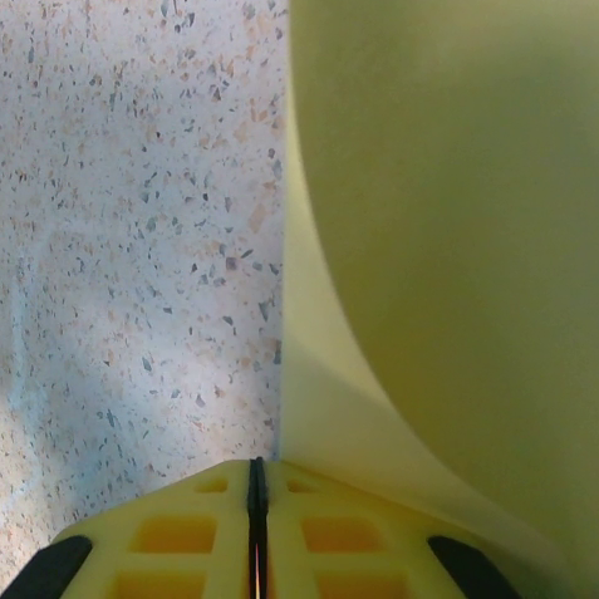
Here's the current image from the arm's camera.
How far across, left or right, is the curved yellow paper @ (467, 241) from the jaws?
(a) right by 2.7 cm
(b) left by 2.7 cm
a
